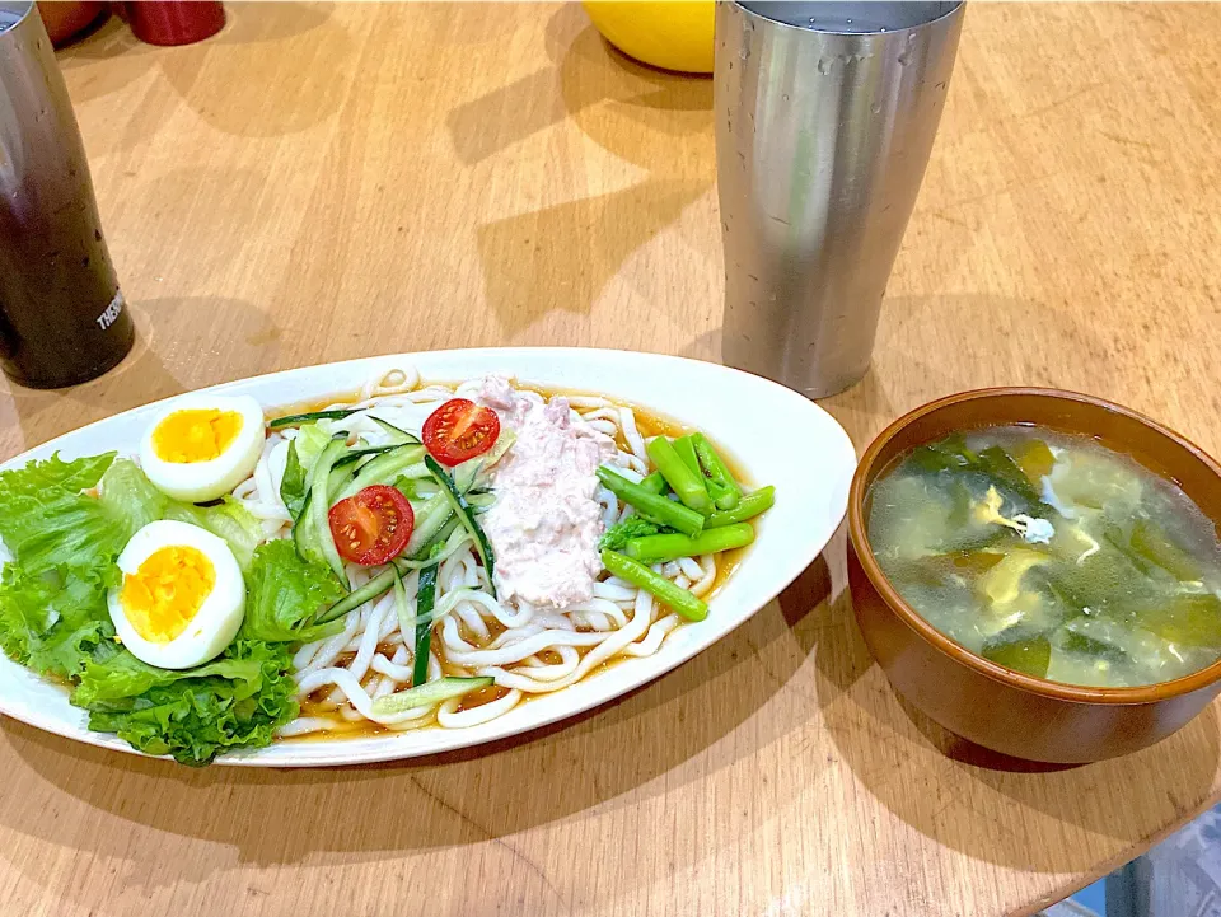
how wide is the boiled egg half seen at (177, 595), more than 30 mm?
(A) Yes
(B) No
(A)
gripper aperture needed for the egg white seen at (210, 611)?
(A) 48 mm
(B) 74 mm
(A)
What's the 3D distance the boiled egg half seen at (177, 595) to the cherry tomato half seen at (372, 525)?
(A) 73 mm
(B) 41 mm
(A)
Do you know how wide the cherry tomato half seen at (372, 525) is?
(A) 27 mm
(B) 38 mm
(A)
